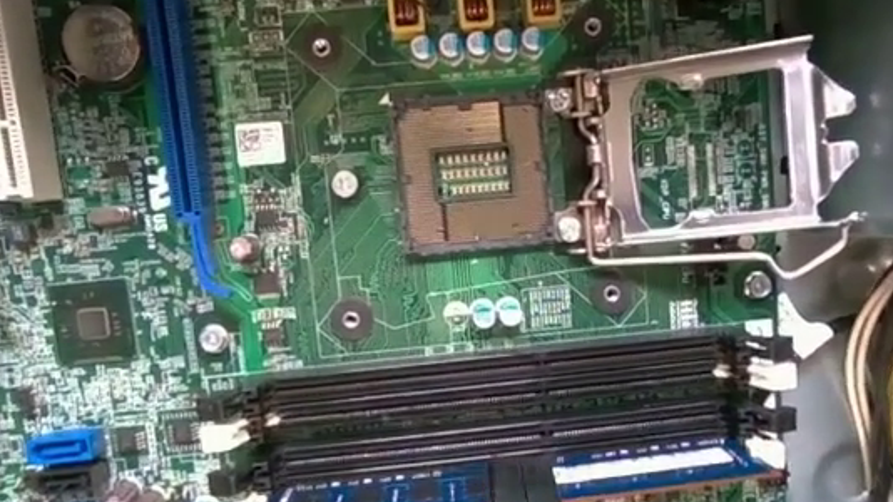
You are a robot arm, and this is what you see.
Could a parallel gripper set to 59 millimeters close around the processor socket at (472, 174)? yep
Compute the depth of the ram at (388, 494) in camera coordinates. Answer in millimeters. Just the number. 176
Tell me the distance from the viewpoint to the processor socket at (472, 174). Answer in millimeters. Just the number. 185
